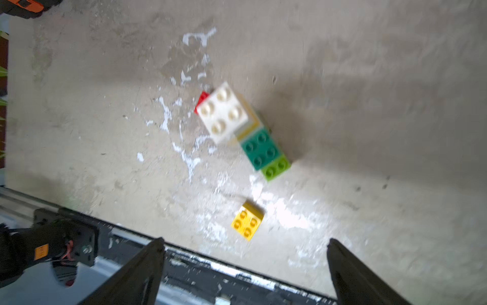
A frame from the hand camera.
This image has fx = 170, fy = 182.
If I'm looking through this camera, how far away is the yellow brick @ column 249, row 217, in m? It's roughly 0.224 meters from the lens.
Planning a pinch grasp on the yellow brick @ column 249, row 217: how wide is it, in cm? Approximately 3.1 centimeters.
